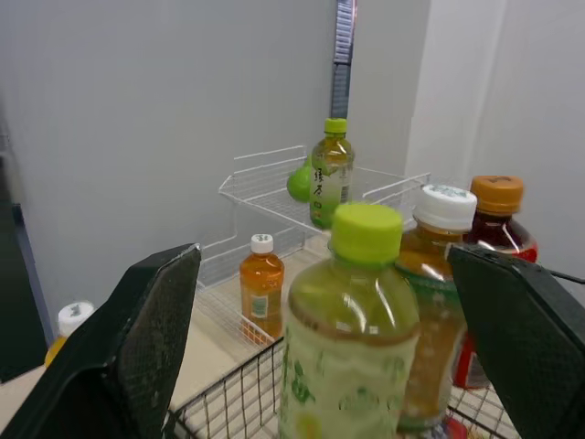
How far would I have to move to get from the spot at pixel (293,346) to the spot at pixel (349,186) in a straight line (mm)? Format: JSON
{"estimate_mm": 370}
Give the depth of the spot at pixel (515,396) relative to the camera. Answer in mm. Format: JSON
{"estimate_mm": 73}
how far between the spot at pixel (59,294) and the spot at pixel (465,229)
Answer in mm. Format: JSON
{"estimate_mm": 662}
